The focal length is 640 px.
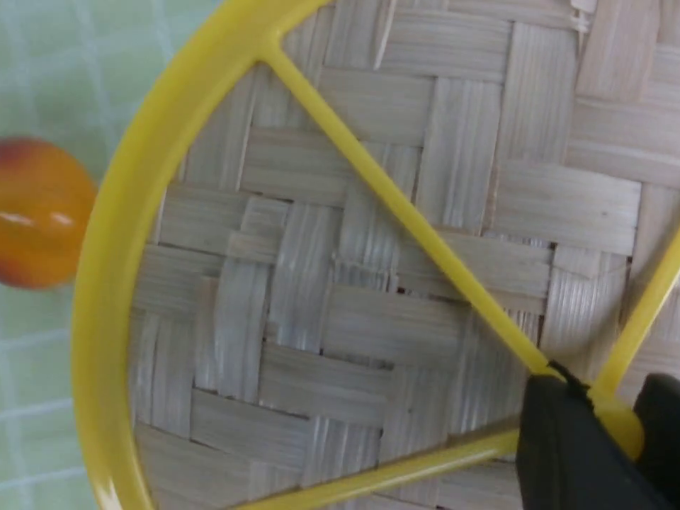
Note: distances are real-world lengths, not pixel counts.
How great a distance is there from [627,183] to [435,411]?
0.204 ft

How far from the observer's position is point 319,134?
0.14 metres

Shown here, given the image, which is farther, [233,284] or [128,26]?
[128,26]

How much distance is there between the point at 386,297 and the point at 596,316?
43mm

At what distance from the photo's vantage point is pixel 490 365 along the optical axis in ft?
0.43

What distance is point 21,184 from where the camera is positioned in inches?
12.13

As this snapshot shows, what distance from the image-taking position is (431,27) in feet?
0.46

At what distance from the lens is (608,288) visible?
13.0cm

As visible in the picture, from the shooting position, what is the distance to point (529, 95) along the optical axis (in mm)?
135

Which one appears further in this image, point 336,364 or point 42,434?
point 42,434

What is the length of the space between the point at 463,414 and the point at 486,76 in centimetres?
7.2

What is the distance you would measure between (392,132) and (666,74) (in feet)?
0.19

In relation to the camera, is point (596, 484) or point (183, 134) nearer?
point (596, 484)

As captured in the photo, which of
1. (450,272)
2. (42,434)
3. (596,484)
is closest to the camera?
(596,484)

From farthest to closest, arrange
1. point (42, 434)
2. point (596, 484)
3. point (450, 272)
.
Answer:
1. point (42, 434)
2. point (450, 272)
3. point (596, 484)

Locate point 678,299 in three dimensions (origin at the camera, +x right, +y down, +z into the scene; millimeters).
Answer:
(68, 9, 128)

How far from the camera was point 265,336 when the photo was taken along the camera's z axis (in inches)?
5.54

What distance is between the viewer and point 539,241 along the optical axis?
0.13 meters

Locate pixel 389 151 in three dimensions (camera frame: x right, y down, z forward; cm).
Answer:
(1.1, -2.3, 13.9)

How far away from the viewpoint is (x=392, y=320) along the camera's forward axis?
0.445 feet

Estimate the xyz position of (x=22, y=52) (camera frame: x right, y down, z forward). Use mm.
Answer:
(-176, -113, 362)

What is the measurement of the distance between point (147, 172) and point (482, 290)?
3.07 inches

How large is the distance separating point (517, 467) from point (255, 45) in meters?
0.10
